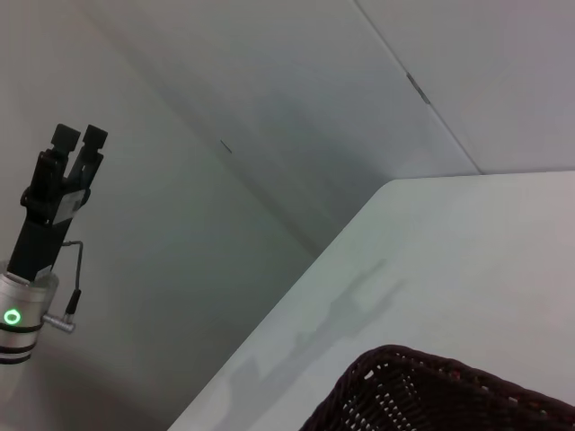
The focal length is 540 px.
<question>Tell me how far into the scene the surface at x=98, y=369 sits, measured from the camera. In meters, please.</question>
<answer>1.225 meters.</answer>
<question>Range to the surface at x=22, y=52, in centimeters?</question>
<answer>111.0 centimeters.</answer>
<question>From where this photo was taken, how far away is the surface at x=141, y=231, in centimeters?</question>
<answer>123.5 centimeters.</answer>
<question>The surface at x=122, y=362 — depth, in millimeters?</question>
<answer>1245 millimeters.</answer>
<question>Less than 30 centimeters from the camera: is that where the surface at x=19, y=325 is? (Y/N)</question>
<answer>N.</answer>
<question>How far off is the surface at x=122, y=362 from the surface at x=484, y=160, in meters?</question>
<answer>0.939 meters.</answer>
